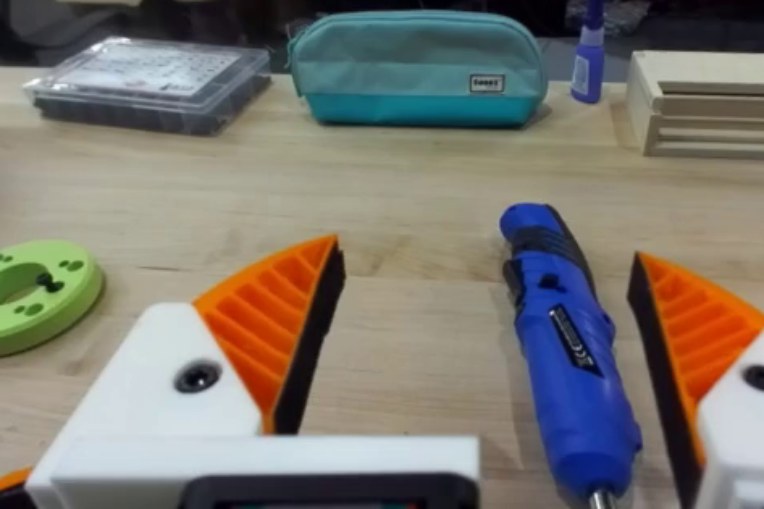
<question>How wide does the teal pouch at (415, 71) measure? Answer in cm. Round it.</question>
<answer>10 cm</answer>
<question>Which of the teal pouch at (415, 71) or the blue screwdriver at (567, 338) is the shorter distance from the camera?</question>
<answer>the blue screwdriver</answer>
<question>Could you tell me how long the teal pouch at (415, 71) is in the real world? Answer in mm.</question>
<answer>241 mm</answer>
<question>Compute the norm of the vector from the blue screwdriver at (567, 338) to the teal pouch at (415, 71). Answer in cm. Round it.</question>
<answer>33 cm</answer>
